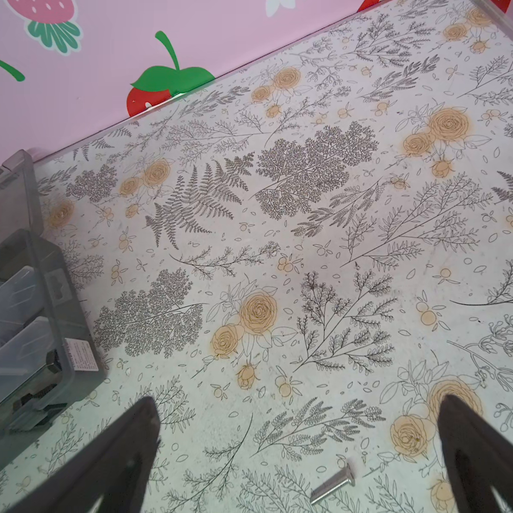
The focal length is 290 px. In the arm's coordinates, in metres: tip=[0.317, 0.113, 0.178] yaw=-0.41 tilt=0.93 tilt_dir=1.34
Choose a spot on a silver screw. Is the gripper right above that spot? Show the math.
Silver screw: at (333, 488)
Going straight down, the gripper lands at: (344, 406)
Offset right in the image ≈ -0.011 m
Offset up in the image ≈ -0.053 m
Image right, in the arm's axes = (cos(yaw), sin(yaw)) = (cos(-0.41), sin(-0.41)) = (0.917, -0.399)
Image up, in the arm's axes = (-sin(yaw), cos(yaw)) = (0.399, 0.917)
Move = offset right * image right + offset up * image up = -0.011 * (0.917, -0.399) + (-0.053) * (0.399, 0.917) = (-0.031, -0.044) m
Goal = tip + move = (0.317, 0.113) + (-0.031, -0.044) = (0.286, 0.069) m
Length of the move = sqrt((-0.031)^2 + (-0.044)^2) = 0.054 m
Lined up (within 0.02 m)? 0.054 >= 0.02, so no
